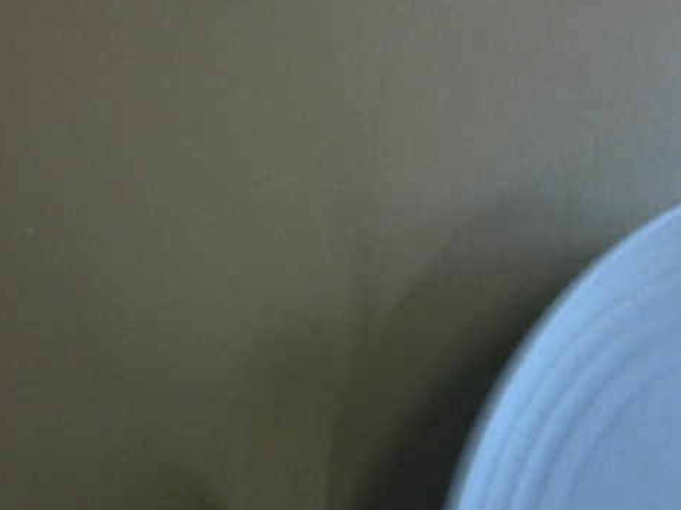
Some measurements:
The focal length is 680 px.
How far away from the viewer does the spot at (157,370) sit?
15.3 cm
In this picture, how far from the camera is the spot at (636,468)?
17.9 cm
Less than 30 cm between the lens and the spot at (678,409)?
yes
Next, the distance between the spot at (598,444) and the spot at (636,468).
1.4 cm
